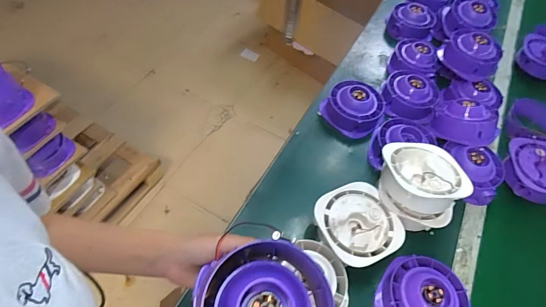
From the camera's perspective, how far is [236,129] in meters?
1.71

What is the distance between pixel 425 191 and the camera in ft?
1.88

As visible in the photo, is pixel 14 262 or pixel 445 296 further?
pixel 445 296

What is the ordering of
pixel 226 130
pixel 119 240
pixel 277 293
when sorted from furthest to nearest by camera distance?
pixel 226 130, pixel 119 240, pixel 277 293

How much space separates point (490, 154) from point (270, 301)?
24.43 inches

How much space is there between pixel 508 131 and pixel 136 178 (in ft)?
4.06

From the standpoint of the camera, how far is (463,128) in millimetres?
738

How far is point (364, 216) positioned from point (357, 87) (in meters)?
0.31

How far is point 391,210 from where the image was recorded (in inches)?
24.62

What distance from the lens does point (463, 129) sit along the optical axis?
74.0 centimetres

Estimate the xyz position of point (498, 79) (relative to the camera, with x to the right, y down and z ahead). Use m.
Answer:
(0.626, -0.206, 0.944)

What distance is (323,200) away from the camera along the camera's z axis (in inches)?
24.54

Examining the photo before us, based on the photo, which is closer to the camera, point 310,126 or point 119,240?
point 119,240

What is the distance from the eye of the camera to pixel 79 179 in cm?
111.8

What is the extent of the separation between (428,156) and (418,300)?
10.05 inches

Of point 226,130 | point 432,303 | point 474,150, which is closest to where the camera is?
point 432,303

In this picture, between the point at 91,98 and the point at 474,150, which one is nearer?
the point at 474,150

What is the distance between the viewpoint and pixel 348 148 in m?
0.79

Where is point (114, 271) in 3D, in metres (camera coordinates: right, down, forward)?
(-0.177, 0.131, 0.393)

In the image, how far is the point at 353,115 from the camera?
0.78m

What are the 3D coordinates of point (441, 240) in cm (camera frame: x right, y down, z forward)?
(33.0, 17.1, 68.0)

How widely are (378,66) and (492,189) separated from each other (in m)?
0.42

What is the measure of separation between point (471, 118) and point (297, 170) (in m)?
0.39
